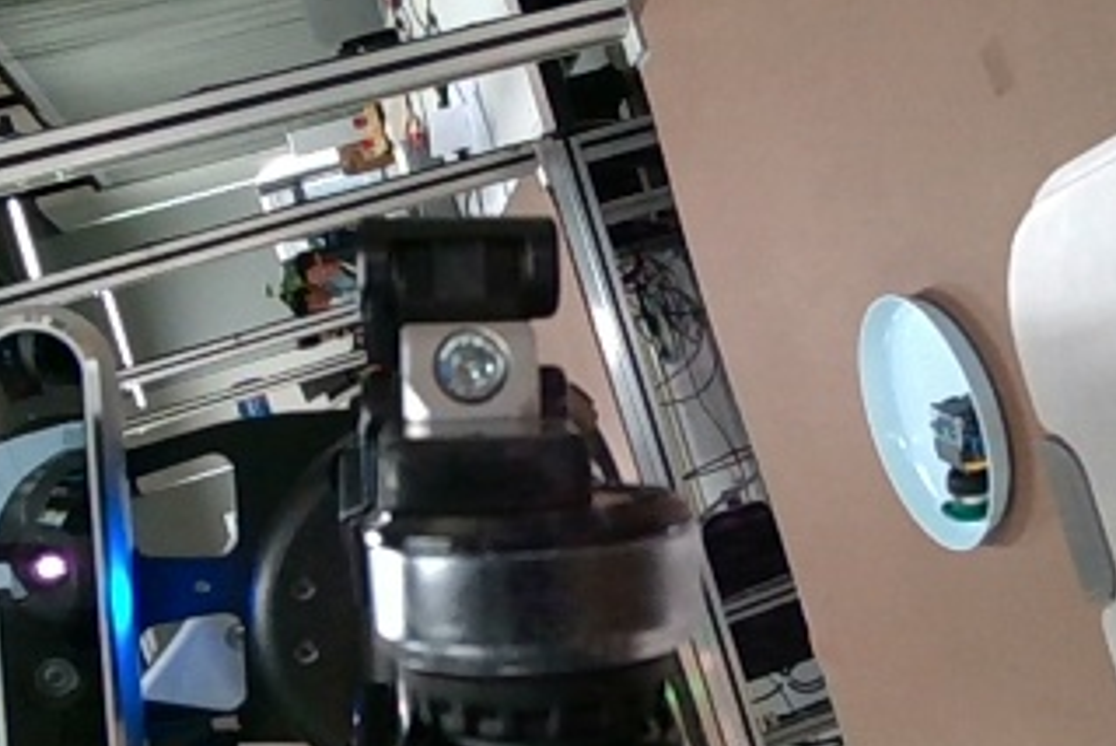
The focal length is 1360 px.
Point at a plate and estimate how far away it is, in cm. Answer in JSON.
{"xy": [918, 358], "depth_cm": 93.2}
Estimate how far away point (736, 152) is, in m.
1.224
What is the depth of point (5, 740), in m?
0.268
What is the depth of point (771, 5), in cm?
104.0
